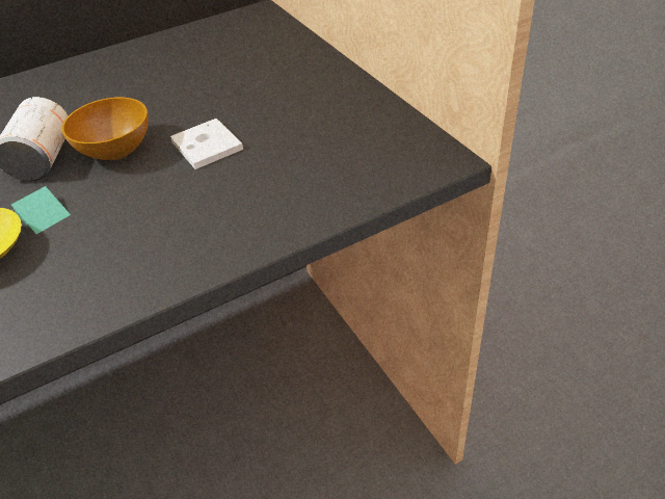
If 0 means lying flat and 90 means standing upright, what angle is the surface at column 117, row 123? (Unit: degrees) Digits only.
50

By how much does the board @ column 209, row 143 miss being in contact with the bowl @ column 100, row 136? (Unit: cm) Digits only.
3.4

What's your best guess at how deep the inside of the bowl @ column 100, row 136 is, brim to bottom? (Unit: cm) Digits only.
4.8

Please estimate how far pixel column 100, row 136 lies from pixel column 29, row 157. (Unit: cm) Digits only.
11.3

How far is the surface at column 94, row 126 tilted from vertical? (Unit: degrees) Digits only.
35

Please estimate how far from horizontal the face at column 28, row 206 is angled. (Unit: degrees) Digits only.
22

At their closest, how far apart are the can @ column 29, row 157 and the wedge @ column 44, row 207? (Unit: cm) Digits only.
4.0

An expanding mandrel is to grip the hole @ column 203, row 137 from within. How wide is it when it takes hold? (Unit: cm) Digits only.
2.2

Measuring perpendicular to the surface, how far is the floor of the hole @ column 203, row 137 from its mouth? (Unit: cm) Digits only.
1.0

